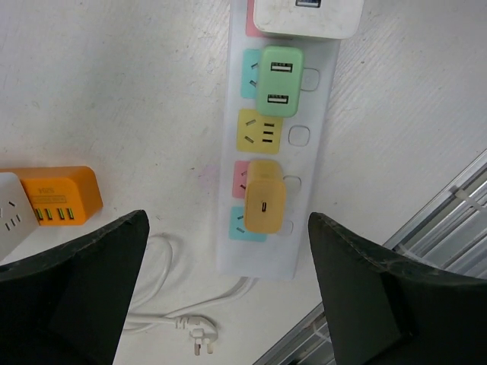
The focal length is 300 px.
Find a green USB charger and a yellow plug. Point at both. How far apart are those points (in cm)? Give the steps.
Green USB charger: pixel (281, 65), depth ≈ 17.0 cm
Yellow plug: pixel (266, 188), depth ≈ 20.3 cm
Difference in the image plane ≈ 7.1 cm
Depth difference = 20.3 - 17.0 = 3.3 cm
Distance = √(difference in the image plane² + depth difference²) = √(7.1² + 3.3²) = 7.8 cm
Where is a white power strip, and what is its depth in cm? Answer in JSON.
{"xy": [247, 254], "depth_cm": 28.2}
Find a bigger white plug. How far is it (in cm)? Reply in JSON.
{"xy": [17, 218], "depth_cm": 26.0}
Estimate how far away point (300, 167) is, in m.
0.24
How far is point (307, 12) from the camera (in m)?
0.15
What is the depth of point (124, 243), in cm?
12.3
